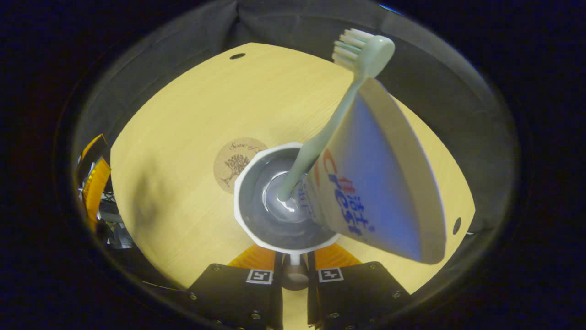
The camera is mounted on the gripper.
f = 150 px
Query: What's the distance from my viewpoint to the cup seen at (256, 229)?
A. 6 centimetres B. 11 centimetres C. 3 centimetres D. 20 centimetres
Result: B. 11 centimetres
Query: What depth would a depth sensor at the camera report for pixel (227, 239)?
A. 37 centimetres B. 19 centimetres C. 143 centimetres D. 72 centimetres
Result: B. 19 centimetres
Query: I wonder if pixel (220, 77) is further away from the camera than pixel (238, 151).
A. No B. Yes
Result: B. Yes
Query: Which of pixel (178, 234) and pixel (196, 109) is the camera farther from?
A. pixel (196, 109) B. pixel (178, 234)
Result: A. pixel (196, 109)
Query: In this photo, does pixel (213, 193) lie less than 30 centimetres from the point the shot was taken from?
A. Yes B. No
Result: A. Yes
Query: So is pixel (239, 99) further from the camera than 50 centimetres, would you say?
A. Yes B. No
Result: B. No
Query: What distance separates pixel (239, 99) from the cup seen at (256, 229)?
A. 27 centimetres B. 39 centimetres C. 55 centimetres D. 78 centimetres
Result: A. 27 centimetres
